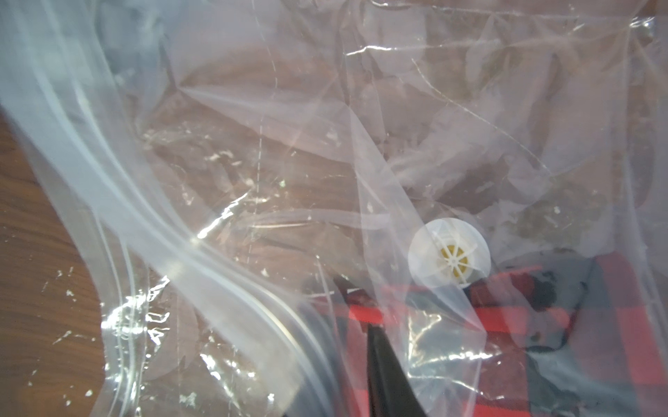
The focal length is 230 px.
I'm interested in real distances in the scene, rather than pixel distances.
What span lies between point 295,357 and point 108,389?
0.21 m

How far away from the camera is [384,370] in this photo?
0.230ft

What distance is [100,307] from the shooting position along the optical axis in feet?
0.64

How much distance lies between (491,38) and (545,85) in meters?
0.06

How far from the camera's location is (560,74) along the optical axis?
0.624ft

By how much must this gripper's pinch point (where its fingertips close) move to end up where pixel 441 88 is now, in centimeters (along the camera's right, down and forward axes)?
(8.7, -14.6, 10.3)

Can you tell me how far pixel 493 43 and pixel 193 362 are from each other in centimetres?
34.4

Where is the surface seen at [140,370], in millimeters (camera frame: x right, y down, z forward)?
(-156, 119, 183)

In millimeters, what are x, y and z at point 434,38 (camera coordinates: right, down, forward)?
(81, -135, 198)

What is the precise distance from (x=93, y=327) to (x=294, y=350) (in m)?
0.17

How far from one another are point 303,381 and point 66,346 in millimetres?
248

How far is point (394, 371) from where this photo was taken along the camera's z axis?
70mm

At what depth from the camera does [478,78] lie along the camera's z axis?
0.643 feet

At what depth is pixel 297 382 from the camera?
69mm

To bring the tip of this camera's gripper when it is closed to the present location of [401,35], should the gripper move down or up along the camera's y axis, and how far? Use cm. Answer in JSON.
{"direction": "up", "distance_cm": 18.8}

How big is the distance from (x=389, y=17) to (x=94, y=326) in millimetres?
343

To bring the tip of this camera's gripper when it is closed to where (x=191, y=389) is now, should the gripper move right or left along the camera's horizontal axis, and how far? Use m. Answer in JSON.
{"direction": "left", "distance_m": 0.115}

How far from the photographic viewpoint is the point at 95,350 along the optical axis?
0.615 ft

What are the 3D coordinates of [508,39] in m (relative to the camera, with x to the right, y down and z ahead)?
(0.141, -0.131, 0.194)

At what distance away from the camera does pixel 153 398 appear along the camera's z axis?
0.18m

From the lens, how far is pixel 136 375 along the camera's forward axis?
0.18m

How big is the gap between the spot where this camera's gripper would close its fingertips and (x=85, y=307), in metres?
0.24
